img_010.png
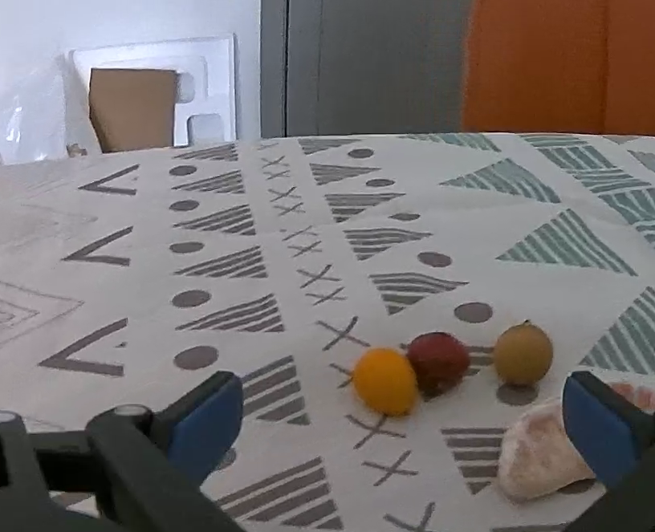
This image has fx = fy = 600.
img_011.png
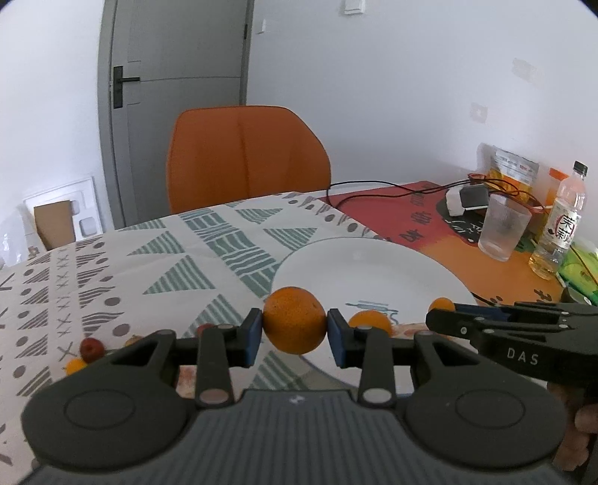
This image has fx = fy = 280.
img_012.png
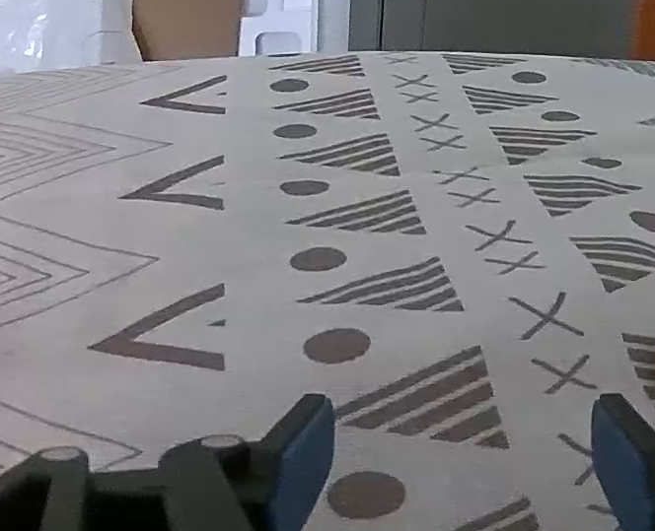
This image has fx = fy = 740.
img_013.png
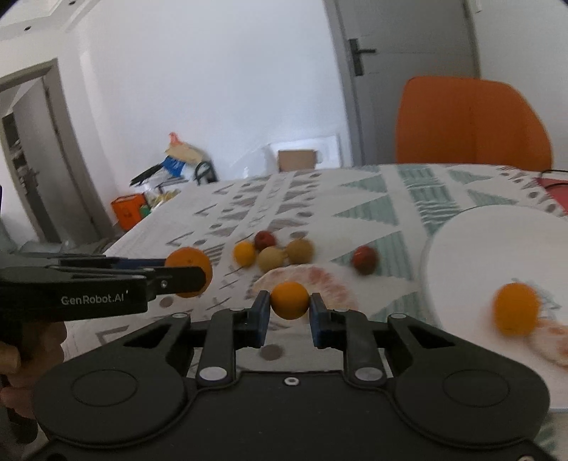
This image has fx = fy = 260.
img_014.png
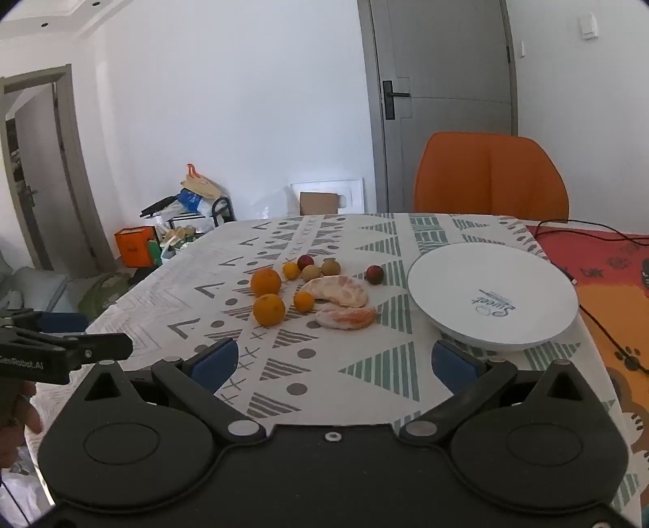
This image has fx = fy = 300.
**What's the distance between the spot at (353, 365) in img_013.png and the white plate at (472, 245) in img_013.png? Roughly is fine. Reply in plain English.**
Approximately 7 inches.

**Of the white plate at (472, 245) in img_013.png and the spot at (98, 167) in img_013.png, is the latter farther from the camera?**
Yes

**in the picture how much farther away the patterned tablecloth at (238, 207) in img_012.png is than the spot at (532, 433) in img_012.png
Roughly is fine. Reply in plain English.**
3 inches farther.

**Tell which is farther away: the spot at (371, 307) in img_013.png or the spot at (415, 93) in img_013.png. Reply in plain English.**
The farther one is the spot at (415, 93) in img_013.png.

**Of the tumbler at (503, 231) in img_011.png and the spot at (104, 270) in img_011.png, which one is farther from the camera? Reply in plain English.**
The tumbler at (503, 231) in img_011.png, it's more distant.

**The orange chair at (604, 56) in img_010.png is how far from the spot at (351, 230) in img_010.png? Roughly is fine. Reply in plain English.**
It's about 22 inches.

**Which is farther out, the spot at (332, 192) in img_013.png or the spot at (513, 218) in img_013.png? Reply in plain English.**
I think the spot at (332, 192) in img_013.png.

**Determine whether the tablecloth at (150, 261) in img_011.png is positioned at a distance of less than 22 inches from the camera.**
Yes

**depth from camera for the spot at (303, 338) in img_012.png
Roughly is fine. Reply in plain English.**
It's 8 inches away.

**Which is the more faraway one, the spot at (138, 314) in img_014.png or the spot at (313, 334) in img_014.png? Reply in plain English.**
The spot at (138, 314) in img_014.png is the more distant one.

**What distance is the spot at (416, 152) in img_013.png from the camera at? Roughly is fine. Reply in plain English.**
About 22 inches from the camera.

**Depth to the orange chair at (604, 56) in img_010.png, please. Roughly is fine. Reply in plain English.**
Roughly 27 inches from the viewpoint.

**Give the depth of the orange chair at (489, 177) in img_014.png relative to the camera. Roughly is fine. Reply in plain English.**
I'd say 30 inches.

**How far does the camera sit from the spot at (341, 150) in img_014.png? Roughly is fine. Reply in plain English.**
Looks like 67 inches.

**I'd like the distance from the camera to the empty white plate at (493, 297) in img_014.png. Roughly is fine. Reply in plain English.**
Somewhere near 13 inches.

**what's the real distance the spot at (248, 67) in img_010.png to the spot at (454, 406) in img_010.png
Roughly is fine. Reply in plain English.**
Roughly 58 inches in a straight line.

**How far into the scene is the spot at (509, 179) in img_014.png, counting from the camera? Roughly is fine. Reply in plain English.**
About 29 inches.

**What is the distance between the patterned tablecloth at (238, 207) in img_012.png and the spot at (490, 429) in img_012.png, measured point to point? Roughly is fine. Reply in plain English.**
It comes to 5 inches.

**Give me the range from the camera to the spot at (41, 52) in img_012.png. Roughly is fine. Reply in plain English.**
Looks like 53 inches.

